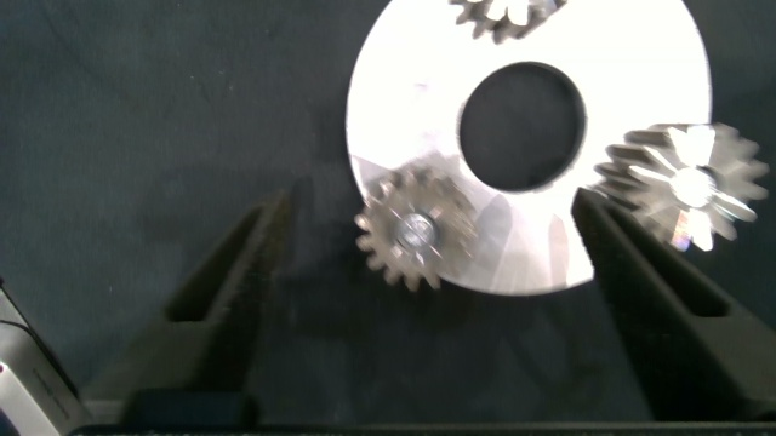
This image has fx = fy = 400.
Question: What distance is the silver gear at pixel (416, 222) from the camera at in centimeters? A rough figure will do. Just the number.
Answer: 15

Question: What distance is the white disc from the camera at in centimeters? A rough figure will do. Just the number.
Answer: 15

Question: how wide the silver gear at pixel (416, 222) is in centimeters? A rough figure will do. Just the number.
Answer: 5

